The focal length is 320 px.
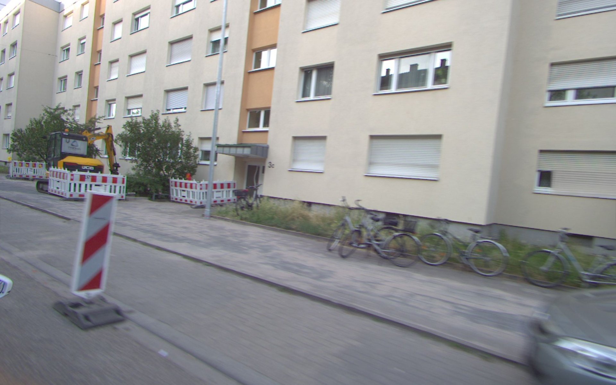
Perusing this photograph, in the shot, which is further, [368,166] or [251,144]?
[251,144]

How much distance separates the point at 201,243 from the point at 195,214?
5.34 meters

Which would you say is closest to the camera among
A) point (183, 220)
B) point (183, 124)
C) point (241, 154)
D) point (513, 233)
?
point (183, 220)

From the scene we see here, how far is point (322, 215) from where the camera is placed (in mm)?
10388

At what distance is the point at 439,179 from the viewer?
9.82 metres

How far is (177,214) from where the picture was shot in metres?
11.6

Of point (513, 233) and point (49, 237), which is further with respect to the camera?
point (513, 233)

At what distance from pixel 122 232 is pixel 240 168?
840cm

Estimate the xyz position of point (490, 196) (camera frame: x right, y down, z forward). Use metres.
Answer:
(5.41, -0.13, 9.44)

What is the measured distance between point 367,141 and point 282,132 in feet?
13.2

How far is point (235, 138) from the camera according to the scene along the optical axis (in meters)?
15.2

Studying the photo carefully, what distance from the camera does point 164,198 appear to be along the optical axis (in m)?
15.0

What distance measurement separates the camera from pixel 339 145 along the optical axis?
11.9m

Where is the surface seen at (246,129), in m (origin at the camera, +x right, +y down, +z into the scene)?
(-3.06, -3.37, 15.51)

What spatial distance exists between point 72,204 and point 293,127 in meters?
8.54

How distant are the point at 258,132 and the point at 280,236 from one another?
731cm

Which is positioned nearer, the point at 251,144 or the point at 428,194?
the point at 428,194

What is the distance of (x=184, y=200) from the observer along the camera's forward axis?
14.3 meters

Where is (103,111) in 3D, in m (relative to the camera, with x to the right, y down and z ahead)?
(-15.48, -6.43, 23.74)

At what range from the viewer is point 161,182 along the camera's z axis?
591 inches

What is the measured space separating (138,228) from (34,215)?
3575 millimetres

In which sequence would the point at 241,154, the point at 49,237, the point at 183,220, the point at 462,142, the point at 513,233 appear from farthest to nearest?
1. the point at 241,154
2. the point at 513,233
3. the point at 183,220
4. the point at 462,142
5. the point at 49,237

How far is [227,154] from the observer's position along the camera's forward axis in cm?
1447
